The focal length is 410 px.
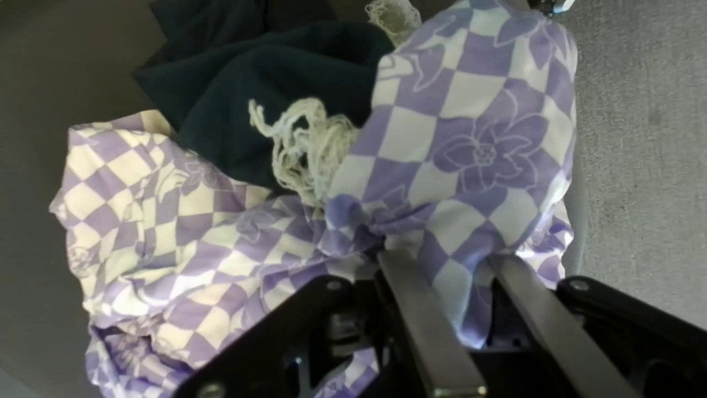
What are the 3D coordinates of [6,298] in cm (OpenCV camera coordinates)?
(-22.4, 6.3, 26.0)

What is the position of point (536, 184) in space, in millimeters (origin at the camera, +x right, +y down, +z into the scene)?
(54, -5, 122)

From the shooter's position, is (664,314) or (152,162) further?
(152,162)

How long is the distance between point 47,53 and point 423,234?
23.6cm

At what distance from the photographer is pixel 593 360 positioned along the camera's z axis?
3.21 inches

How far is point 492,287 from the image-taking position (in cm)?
12.7

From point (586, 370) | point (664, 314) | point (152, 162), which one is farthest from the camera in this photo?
point (152, 162)

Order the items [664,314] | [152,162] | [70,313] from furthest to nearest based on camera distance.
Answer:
[70,313], [152,162], [664,314]

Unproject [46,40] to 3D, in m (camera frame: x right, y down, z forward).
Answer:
(-0.171, -0.089, 0.224)

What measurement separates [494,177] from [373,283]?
5.0 cm

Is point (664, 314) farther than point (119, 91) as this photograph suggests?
No

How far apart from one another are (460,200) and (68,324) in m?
0.285

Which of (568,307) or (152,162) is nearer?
(568,307)

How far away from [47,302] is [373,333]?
25.7cm

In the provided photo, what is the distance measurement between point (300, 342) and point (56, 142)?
0.755ft

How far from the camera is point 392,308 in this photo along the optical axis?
10.3 centimetres

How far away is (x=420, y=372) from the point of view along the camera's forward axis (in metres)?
0.079

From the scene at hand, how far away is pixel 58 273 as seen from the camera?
0.862 feet

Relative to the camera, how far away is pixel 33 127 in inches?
9.23

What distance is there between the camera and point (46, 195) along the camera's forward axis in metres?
0.246

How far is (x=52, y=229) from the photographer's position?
25.3cm

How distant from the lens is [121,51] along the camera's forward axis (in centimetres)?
23.3

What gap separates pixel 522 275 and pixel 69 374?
318 mm
